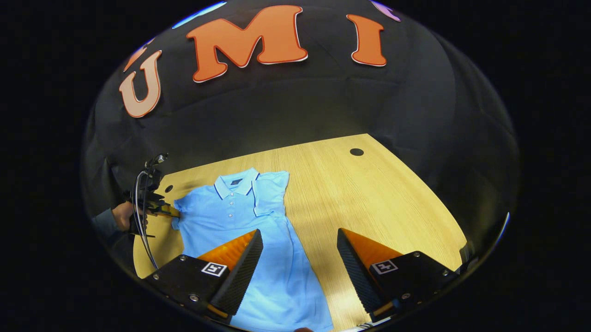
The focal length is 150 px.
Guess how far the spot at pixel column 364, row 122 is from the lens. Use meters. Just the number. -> 0.545
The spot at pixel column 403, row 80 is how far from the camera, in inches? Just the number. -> 14.4
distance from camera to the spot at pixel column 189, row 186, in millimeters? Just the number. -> 466
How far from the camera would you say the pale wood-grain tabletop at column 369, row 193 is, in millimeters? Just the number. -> 337
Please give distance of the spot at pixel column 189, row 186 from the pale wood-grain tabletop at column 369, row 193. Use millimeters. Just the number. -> 617
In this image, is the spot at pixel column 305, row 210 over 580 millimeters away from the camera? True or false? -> False
